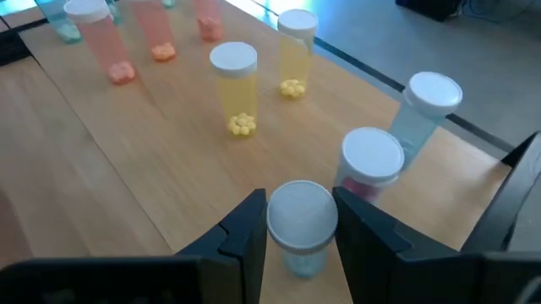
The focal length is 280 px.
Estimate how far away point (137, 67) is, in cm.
24.2
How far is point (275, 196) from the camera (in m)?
0.100
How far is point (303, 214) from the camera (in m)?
0.096
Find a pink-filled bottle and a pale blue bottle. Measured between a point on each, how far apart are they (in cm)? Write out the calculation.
Pink-filled bottle: at (155, 29), depth ≈ 22.7 cm
Pale blue bottle: at (433, 92), depth ≈ 13.6 cm
Offset in the image plane ≈ 19.4 cm
Depth offset = 22.7 - 13.6 = 9.1 cm
Total distance = √(offset in the image plane² + depth offset²) = √(19.4² + 9.1²) = 21.4 cm
